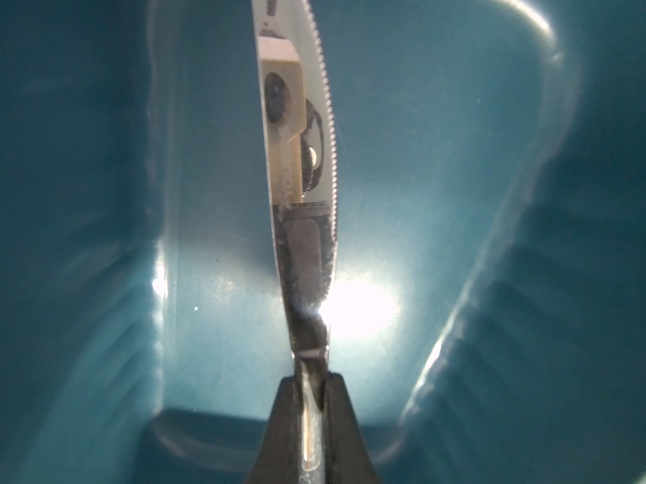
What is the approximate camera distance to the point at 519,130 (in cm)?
10.4

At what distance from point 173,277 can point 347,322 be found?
0.08 m

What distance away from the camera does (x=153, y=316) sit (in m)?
0.12

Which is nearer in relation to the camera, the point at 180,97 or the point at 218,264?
the point at 180,97

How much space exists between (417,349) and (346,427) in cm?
8.4

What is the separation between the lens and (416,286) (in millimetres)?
125

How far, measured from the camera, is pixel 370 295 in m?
0.12

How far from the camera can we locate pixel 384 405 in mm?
154

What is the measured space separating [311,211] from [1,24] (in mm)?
81

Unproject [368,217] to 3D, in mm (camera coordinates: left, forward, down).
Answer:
(-18, 109, -9)

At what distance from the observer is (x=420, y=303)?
0.423ft

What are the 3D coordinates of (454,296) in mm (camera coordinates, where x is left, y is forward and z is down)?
(-59, 129, 23)

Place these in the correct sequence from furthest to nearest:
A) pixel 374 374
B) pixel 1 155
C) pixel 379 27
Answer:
pixel 374 374, pixel 379 27, pixel 1 155

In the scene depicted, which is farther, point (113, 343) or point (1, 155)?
point (113, 343)

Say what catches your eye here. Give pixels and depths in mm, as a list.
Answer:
- knife [303, 188]: 65 mm

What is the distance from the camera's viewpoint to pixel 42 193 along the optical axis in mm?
74

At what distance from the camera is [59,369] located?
3.65 inches
